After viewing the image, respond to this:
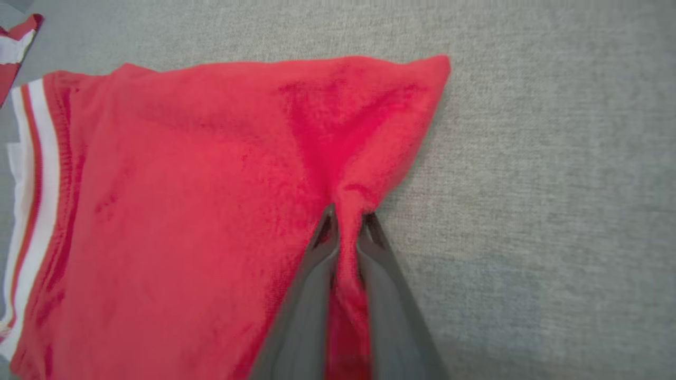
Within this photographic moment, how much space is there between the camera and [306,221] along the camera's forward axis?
97 mm

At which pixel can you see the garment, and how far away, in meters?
(184, 200), 0.107 meters

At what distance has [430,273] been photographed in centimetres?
9.4

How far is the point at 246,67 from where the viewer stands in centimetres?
10.4

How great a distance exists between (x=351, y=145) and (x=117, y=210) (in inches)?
4.34

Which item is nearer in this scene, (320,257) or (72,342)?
(320,257)

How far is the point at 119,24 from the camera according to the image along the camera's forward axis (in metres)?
0.204

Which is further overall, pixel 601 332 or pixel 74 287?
pixel 74 287

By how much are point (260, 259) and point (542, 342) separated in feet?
0.323

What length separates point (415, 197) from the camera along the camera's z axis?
100 millimetres

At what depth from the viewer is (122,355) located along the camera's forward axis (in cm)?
10.4

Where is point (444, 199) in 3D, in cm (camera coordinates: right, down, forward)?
(4.0, 0.4, 9.7)

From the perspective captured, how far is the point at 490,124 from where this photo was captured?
9.7cm

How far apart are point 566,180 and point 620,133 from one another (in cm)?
2.5

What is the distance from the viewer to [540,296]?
8.3 centimetres

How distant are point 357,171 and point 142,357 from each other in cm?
11.3

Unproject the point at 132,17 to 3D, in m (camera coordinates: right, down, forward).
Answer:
(-0.164, -0.137, 0.200)

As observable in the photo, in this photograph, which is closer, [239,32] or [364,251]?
[364,251]
